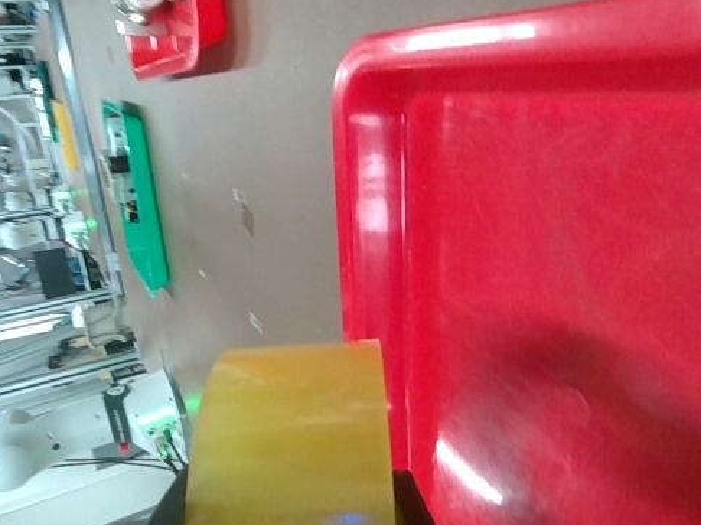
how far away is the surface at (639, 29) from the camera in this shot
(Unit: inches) Roughly 5.4 in from the viewpoint.
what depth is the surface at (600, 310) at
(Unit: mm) The surface at (600, 310) sits about 192 mm away.
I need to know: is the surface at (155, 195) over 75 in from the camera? No
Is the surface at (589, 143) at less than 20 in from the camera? Yes
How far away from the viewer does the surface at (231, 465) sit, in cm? 12.6 cm, roughly.
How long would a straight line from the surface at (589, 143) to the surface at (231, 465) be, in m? Estimated: 0.148 m.
